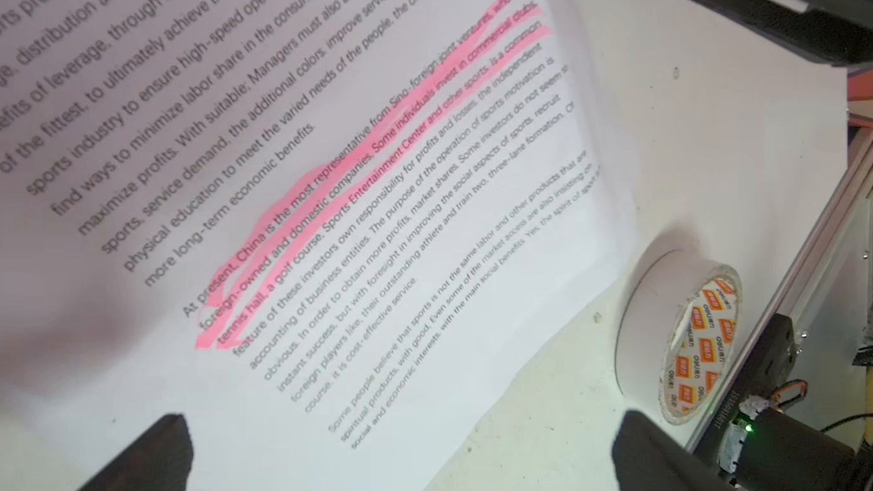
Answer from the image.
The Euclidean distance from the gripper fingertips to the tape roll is 20 centimeters.
